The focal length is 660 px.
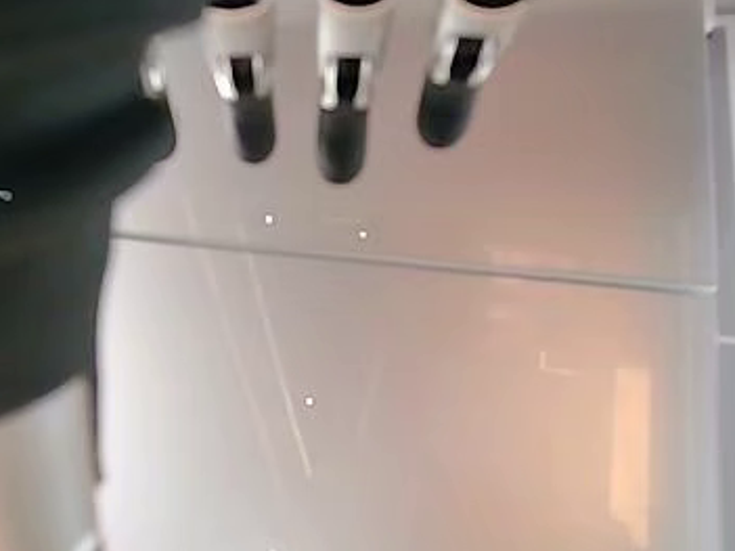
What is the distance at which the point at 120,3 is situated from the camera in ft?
0.167

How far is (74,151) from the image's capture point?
5.4 cm

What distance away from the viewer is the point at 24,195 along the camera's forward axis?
53mm

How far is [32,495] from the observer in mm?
67

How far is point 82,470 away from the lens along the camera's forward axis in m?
0.075

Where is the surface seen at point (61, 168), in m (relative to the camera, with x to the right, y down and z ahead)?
(-0.026, -0.009, 0.054)

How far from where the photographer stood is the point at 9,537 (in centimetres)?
6.7

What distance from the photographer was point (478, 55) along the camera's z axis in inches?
6.91

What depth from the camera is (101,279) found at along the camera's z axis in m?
0.067

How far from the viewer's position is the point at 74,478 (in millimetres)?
72
